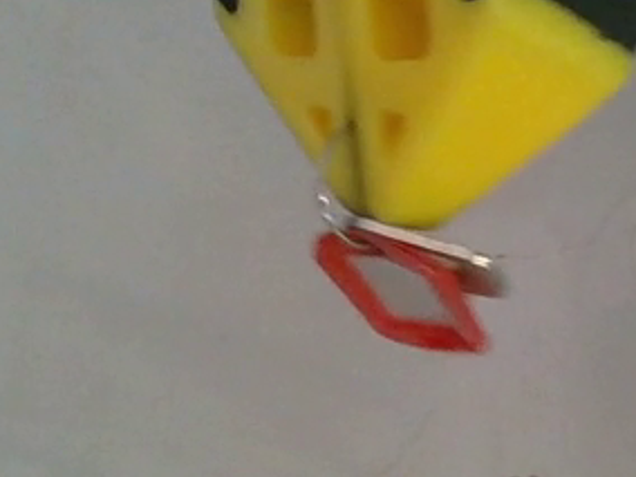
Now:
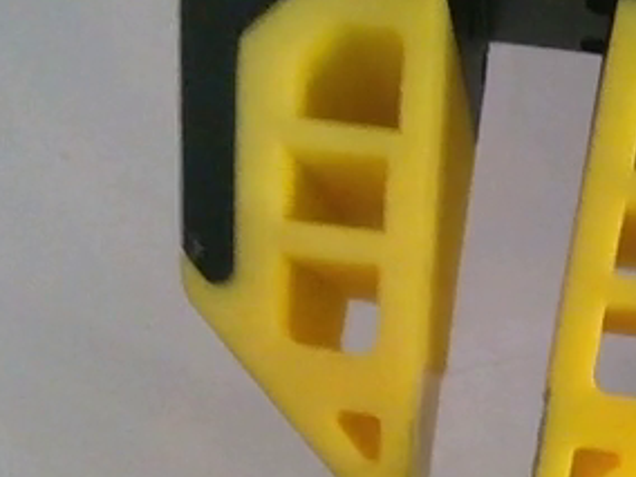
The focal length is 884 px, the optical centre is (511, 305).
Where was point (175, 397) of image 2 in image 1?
[270, 296]
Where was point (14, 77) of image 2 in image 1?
out of view
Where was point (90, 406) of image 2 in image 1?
[194, 309]
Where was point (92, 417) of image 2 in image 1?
[197, 319]
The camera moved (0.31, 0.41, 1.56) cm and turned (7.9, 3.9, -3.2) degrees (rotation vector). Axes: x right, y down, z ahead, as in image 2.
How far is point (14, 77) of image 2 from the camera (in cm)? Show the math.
Same point in image 1: out of view, so can't triangulate
Depth ≈ 39.0 cm
